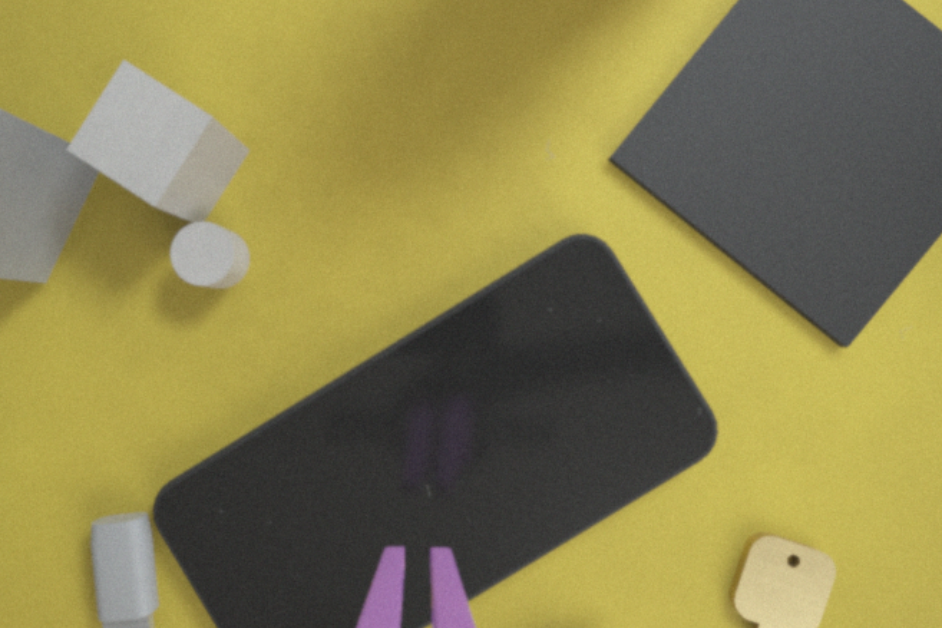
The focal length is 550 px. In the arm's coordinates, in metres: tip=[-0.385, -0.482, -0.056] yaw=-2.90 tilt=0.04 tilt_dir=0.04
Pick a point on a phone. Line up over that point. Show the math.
Phone: pixel (439, 459)
Going straight down, the gripper lands at: (421, 517)
Gap right in the picture ≈ 0.005 m
Gap up in the picture ≈ 0.017 m
Picture right, in the arm's axes = (cos(yaw), sin(yaw)) = (cos(-2.90), sin(-2.90)) = (-0.971, -0.239)
Picture up, in the arm's axes = (-sin(yaw), cos(yaw)) = (0.239, -0.971)
Move = gap right * picture right + gap up * picture up = 0.005 * (-0.971, -0.239) + 0.017 * (0.239, -0.971) = (-0.001, -0.018) m
Target = tip + move = (-0.385, -0.482) + (-0.001, -0.018) = (-0.386, -0.500) m
Length of the move = sqrt((-0.001)^2 + (-0.018)^2) = 0.018 m
Lined up before the move (within 0.02 m)? 0.018 < 0.02, so yes
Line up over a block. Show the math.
Block: pixel (158, 145)
Going straight down, the gripper lands at: (421, 517)
Gap right in the picture ≈ -0.069 m
Gap up in the picture ≈ 0.103 m
Picture right, in the arm's axes = (cos(yaw), sin(yaw)) = (cos(-2.90), sin(-2.90)) = (-0.971, -0.239)
Picture up, in the arm's axes = (-sin(yaw), cos(yaw)) = (0.239, -0.971)
Move = gap right * picture right + gap up * picture up = -0.069 * (-0.971, -0.239) + 0.103 * (0.239, -0.971) = (0.092, -0.084) m
Target = tip + move = (-0.385, -0.482) + (0.092, -0.084) = (-0.293, -0.566) m
Length of the move = sqrt(0.092^2 + (-0.084)^2) = 0.125 m
Lined up before the move (within 0.02 m)? 0.125 >= 0.02, so no
